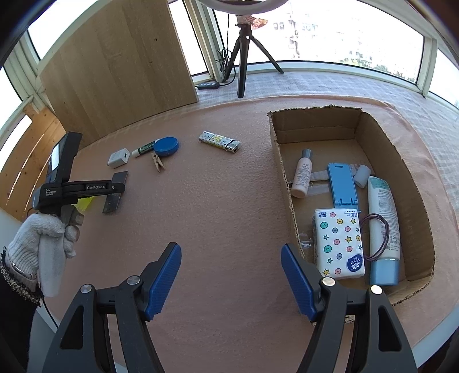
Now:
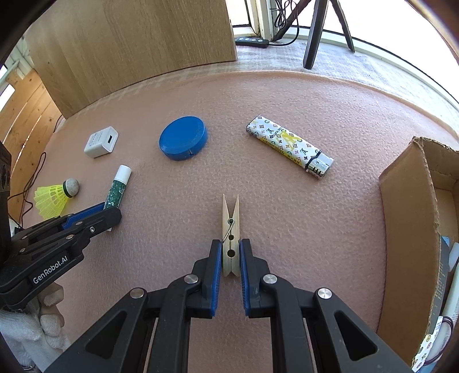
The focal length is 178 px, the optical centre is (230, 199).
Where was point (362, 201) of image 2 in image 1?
[260, 157]
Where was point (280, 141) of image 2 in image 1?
[213, 140]
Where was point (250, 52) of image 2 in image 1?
[207, 94]
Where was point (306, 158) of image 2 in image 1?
[225, 144]
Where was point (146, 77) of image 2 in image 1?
[142, 117]
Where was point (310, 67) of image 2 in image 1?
[241, 96]
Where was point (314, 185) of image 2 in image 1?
[231, 155]
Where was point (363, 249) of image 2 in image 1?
[262, 178]
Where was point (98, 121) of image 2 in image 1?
[111, 148]
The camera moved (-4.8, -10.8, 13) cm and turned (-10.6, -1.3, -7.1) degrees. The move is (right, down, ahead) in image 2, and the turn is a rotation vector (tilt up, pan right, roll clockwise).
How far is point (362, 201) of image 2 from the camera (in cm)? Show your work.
In image 1: (260, 157)
Lens distortion: too large to triangulate
Depth by eye ≈ 12.0 cm
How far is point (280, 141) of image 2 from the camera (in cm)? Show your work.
In image 1: (213, 140)
Lens distortion: small
With the camera's turn undone = (213, 140) rotated by (10.6, 1.3, 7.1) degrees = (226, 99)
Shift in x = 226 − 280 = -54 px
Pixels from centre = 226 − 230 = -4 px
Depth = (focal length × move right − pixels from centre × move ahead) ÷ shift = (178 × (-4.8) − (-4) × 13) ÷ (-54) = (-854.4 − (-52)) ÷ (-54) = -802.4 ÷ (-54) = 14.9 cm
